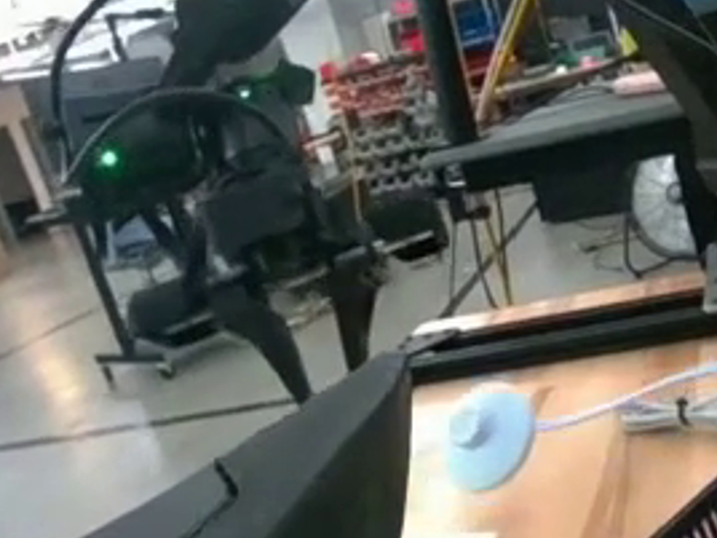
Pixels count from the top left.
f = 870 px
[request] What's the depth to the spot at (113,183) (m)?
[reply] 0.530 m
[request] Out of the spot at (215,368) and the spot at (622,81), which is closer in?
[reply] the spot at (622,81)
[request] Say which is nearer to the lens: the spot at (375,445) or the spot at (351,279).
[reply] the spot at (375,445)
